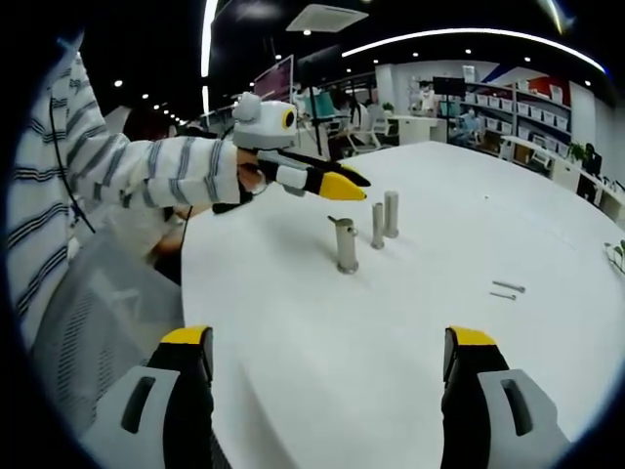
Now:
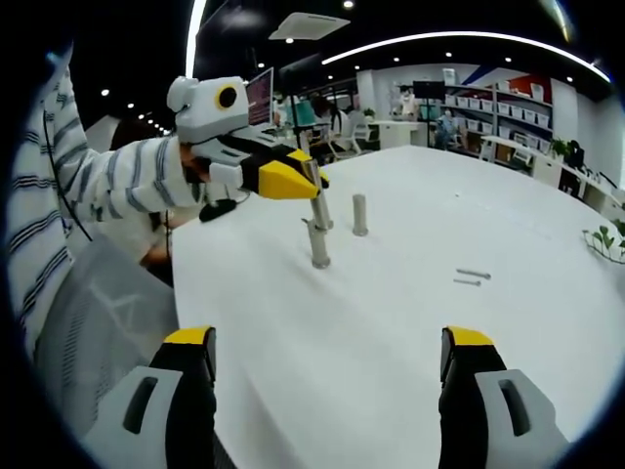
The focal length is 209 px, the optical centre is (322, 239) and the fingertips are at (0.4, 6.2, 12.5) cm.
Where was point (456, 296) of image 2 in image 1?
[491, 309]
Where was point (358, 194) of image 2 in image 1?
[392, 193]
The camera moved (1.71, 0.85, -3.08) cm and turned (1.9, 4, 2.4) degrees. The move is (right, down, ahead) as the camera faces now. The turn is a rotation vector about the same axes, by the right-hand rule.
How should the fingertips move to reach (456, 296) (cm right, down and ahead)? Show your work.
Match in image 1: (491, 309)
Lens distortion: too large to triangulate
Depth by eye ≈ 20.1 cm
Right of the camera ≈ 15.7 cm
Down from the camera ≈ 6.6 cm
From the fingertips = (right, down, depth) - fingertips = (15.7, 6.6, 20.1) - (0.4, 6.2, 12.5) = (15.3, 0.4, 7.6) cm
Is that point where the fingertips would close? no
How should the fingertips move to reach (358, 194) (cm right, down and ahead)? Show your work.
Match in image 1: (392, 193)
Lens distortion: too large to triangulate
Depth by eye ≈ 30.8 cm
Right of the camera ≈ 5.6 cm
Down from the camera ≈ -6.8 cm
From the fingertips = (right, down, depth) - fingertips = (5.6, -6.8, 30.8) - (0.4, 6.2, 12.5) = (5.2, -13.0, 18.3) cm
Is that point where the fingertips would close? no
